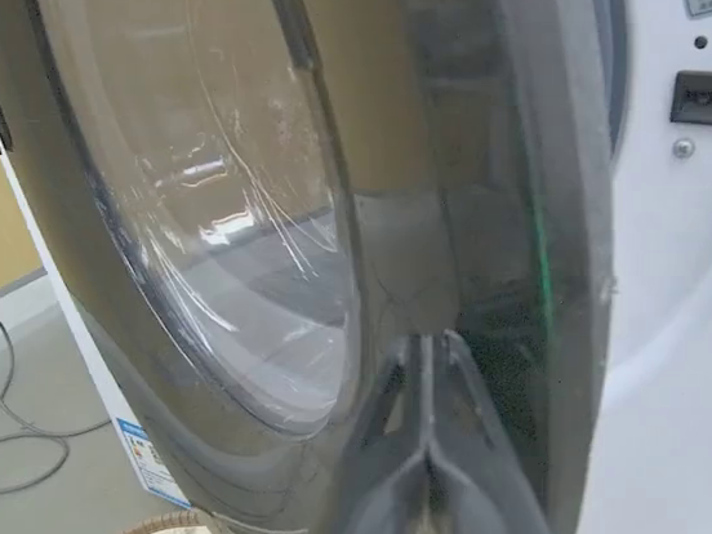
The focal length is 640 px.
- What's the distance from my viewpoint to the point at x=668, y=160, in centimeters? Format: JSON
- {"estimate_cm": 27.6}
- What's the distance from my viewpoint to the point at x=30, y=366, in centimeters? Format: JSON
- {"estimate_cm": 104.6}
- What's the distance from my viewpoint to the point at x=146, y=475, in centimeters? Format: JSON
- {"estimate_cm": 69.0}
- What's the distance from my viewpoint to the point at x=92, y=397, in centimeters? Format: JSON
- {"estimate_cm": 95.1}
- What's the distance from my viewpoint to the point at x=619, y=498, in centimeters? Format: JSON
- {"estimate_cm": 35.5}
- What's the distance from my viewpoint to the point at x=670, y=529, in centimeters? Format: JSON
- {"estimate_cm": 34.6}
